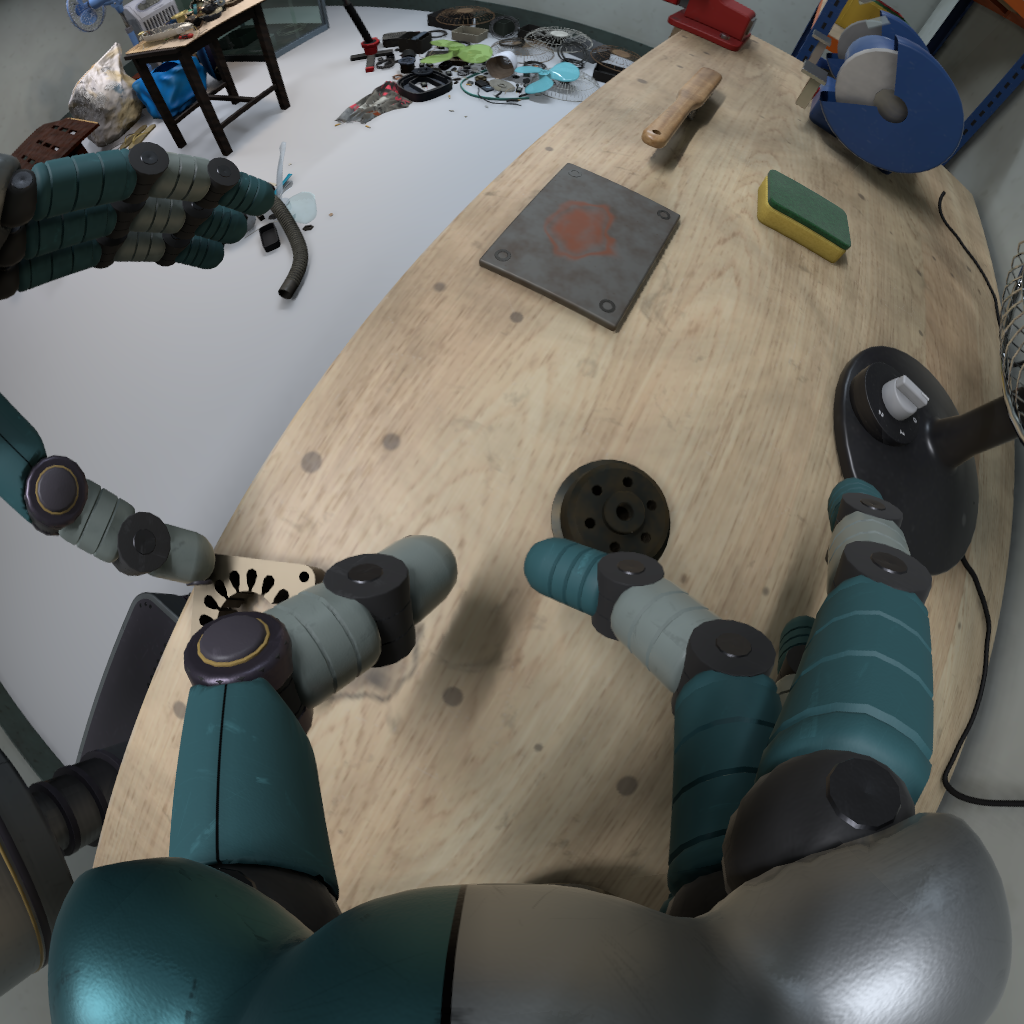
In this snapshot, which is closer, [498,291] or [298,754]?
[298,754]

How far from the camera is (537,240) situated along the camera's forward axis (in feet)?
1.03

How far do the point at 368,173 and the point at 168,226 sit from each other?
64.49 inches

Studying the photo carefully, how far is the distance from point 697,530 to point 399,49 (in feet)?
9.45

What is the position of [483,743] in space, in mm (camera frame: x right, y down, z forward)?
(-17, 135, 254)

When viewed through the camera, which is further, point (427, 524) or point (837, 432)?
point (837, 432)

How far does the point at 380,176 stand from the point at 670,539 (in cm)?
178.2

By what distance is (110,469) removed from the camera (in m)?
1.13

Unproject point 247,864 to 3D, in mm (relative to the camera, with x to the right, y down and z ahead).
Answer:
(-49, 65, 61)

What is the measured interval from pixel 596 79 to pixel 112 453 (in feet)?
8.66

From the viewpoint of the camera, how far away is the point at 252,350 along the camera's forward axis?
1.24 meters

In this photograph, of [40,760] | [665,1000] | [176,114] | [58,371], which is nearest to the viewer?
[665,1000]

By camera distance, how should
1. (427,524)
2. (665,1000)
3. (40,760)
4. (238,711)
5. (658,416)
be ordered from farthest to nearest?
1. (40,760)
2. (658,416)
3. (427,524)
4. (238,711)
5. (665,1000)

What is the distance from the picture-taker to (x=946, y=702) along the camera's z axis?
0.906ft

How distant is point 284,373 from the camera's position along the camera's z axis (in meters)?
1.23

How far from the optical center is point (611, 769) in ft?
0.84

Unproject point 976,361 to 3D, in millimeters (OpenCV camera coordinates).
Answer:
(562, -182, 357)

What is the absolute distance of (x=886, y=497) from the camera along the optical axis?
0.928 feet

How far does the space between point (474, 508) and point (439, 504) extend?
0.02 metres

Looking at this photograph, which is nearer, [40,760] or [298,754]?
[298,754]

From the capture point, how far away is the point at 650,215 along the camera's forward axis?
0.33 meters

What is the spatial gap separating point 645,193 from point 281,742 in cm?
45.4

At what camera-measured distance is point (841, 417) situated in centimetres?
30.1
